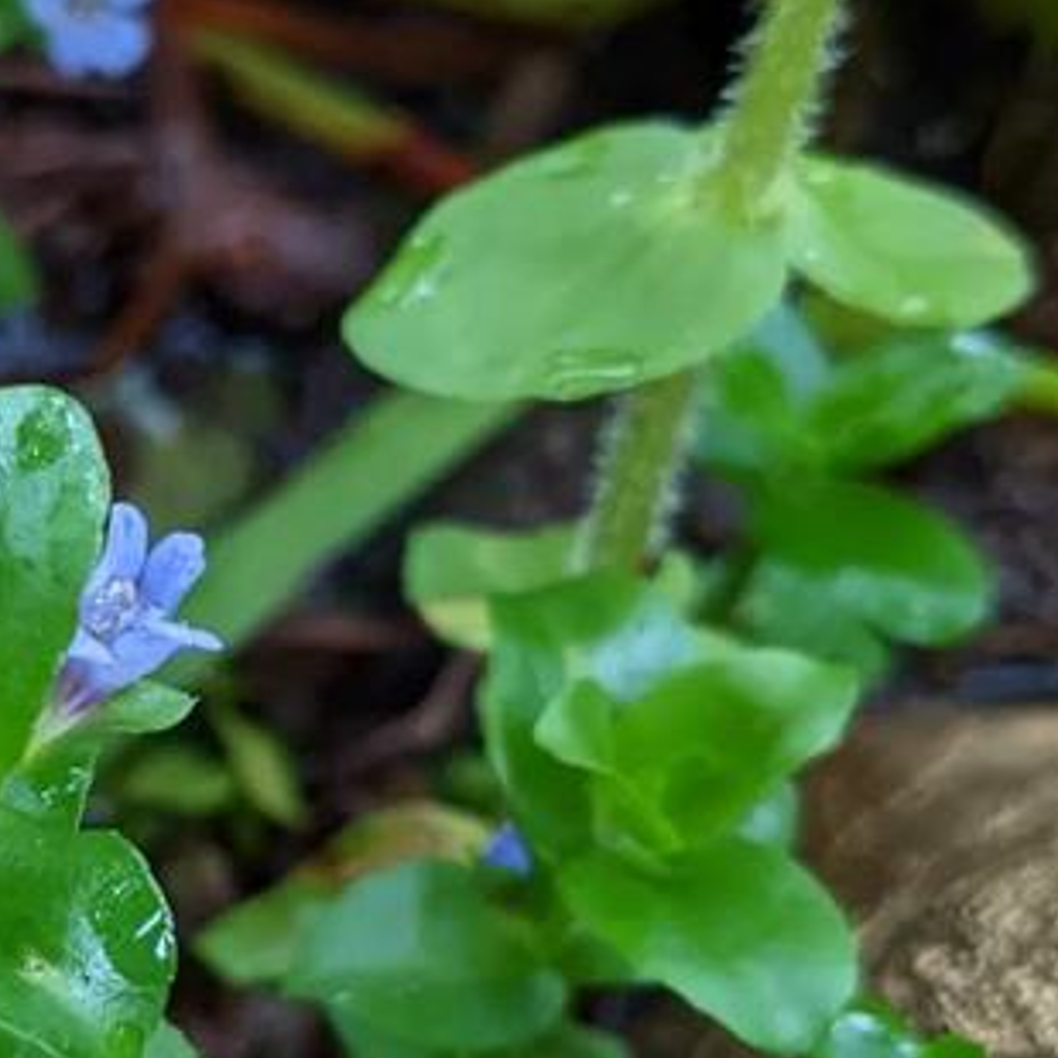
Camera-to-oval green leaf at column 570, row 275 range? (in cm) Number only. 22.0
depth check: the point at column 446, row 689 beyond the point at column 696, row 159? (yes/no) yes
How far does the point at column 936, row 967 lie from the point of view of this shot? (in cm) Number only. 22.1
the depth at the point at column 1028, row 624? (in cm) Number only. 27.9
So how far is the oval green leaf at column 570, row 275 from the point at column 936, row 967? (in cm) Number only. 4.0
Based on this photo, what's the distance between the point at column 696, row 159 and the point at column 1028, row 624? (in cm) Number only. 6.6
